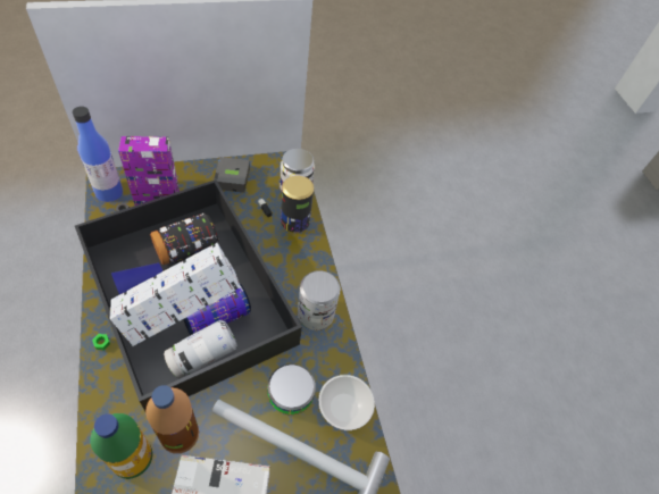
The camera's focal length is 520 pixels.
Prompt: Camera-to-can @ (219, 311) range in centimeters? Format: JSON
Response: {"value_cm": 96.4}

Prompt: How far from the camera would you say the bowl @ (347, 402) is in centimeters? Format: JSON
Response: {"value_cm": 94.8}

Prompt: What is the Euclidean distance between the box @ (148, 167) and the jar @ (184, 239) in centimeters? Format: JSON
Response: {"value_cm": 16.5}

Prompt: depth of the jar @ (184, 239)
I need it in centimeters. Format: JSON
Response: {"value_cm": 103.8}

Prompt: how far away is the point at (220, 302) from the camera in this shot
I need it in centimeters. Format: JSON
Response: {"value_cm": 96.8}

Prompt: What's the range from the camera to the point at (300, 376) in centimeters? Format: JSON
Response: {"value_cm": 93.5}

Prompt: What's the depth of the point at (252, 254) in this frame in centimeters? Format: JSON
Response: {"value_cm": 105.7}

